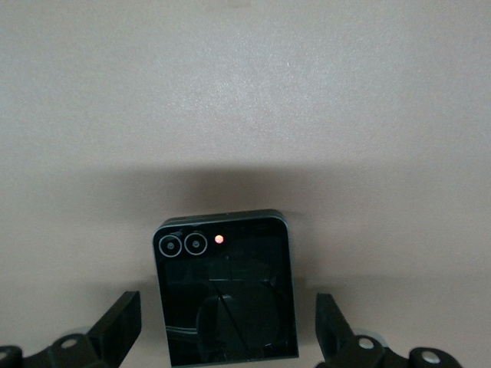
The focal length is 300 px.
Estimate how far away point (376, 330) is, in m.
0.17
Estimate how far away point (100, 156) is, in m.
0.15
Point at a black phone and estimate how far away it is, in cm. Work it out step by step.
Pixel: (224, 264)
Opposite edges: (160, 293), (292, 282)
Size in pixels = sqrt((292 - 160)**2 + (293 - 282)**2) = 132 px
Physical size ~ 6.7 cm
Distance = focal length * physical size / size in pixels = 300 * 6.7 / 132 = 15.2 cm
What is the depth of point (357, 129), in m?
0.15
